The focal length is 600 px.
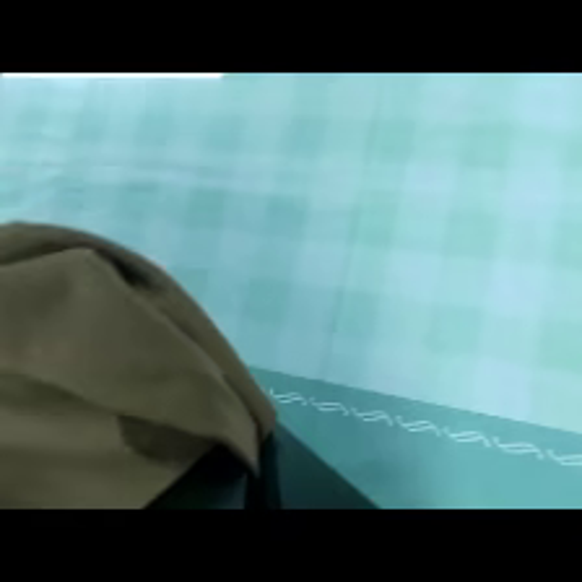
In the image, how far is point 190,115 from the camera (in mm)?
590

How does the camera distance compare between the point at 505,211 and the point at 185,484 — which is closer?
the point at 185,484

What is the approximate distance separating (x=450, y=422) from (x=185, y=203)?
0.309m

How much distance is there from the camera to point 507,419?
1.429ft

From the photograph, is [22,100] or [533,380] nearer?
[533,380]

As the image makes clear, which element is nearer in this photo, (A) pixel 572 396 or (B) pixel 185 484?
(B) pixel 185 484

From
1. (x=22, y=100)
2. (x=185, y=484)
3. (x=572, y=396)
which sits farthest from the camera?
(x=22, y=100)

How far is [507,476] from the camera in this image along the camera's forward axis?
1.398ft

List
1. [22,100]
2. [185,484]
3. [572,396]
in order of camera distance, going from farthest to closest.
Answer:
[22,100] > [572,396] > [185,484]

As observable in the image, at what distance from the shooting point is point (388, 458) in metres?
0.456

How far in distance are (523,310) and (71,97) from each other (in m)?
0.500

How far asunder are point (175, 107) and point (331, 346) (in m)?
0.296

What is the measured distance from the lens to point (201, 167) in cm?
57.3

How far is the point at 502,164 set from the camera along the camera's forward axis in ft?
1.587

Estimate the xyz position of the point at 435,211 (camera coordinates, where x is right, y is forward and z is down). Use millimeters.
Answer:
(151, 492, -92)

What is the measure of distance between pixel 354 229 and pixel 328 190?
0.147 feet

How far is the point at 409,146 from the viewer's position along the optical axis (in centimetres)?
51.2

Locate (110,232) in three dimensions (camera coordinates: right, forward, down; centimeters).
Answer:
(-14.0, 58.7, -9.0)

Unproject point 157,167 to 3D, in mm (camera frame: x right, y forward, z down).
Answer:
(-94, 589, -154)

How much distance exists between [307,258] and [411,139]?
5.34 inches

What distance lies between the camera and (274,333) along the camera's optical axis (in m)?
0.510

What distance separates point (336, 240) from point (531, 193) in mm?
157

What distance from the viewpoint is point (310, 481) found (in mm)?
145
